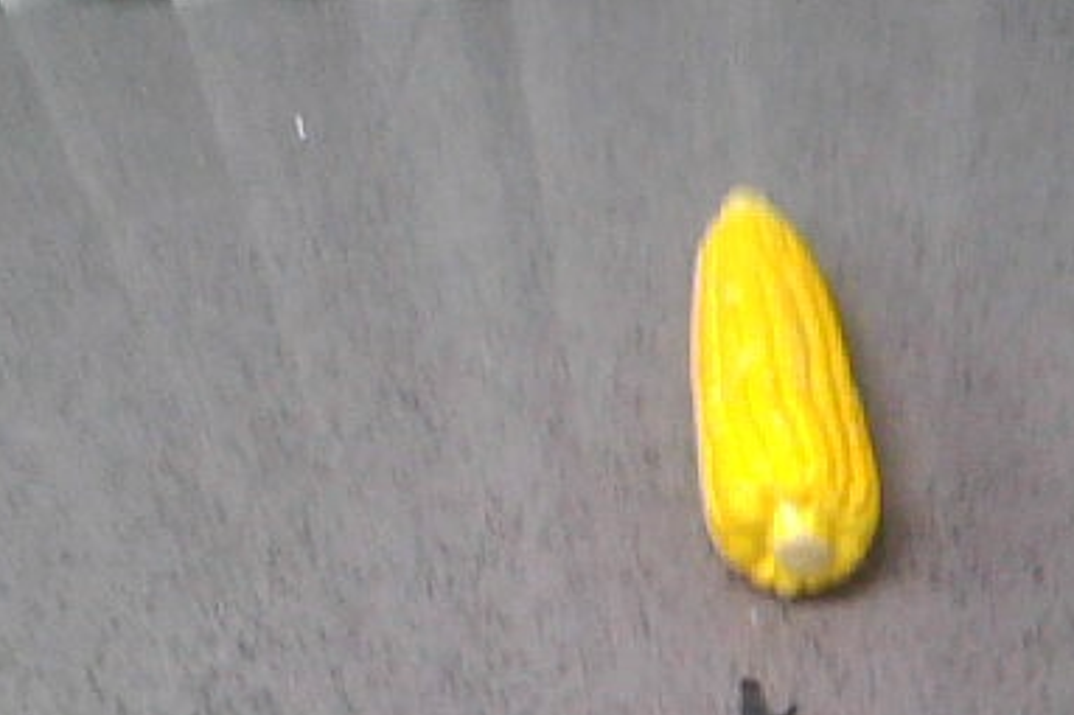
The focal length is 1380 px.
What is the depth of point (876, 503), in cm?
37.9
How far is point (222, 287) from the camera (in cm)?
51.3
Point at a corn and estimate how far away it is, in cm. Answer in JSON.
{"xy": [789, 469], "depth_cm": 36.9}
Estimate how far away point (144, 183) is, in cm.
56.9
